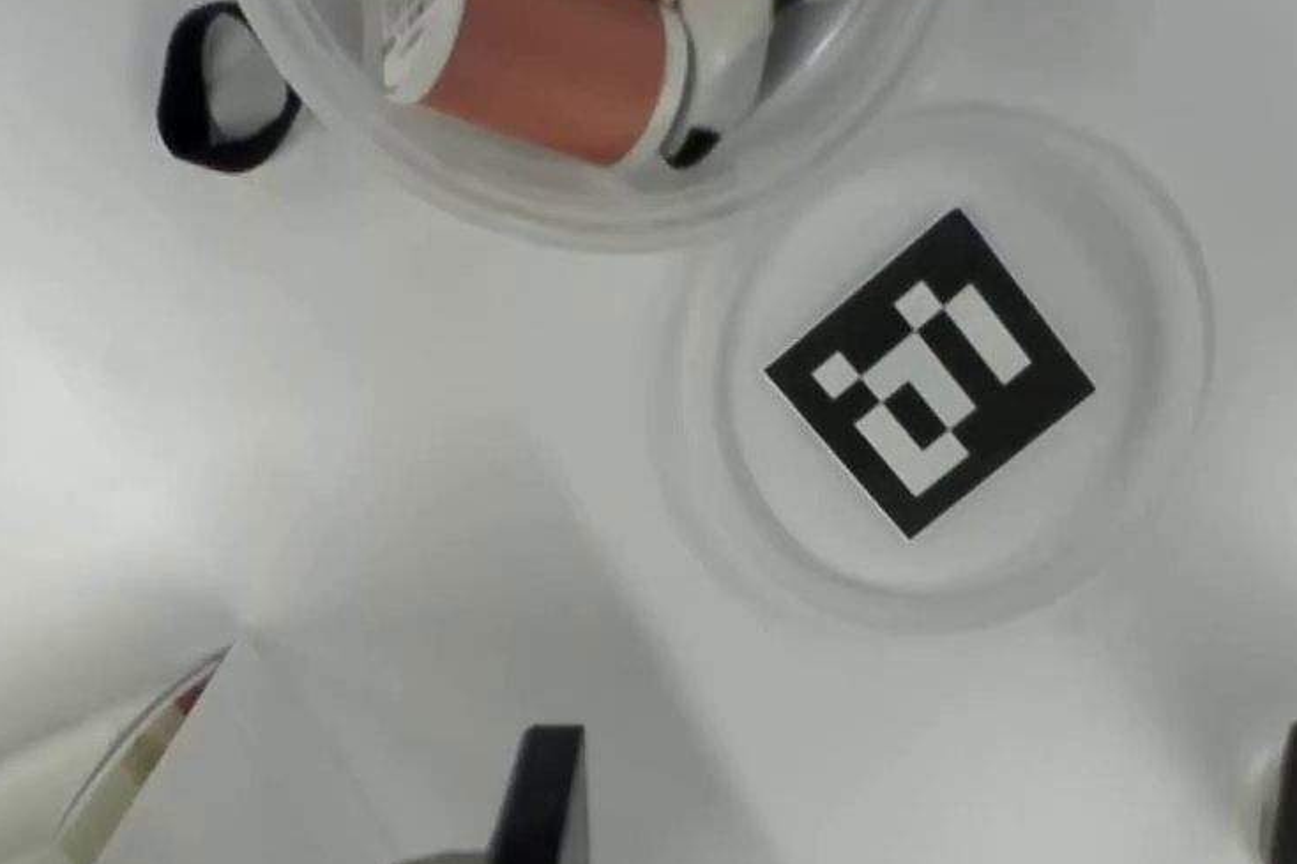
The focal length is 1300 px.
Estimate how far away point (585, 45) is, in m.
0.198
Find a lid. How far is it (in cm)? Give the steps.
Position in the image: (925, 416)
Opposite edges: (860, 623), (1021, 110)
Size in the image = sqrt((1021 - 860)^2 + (623 - 110)^2) = 538 px
Physical size ≈ 12.3 cm
Distance from the camera = focal length * physical size / size in the image = 1300 * 12.3 / 538 = 29.7 cm
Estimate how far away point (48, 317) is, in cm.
28.5
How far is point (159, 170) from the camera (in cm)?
27.4
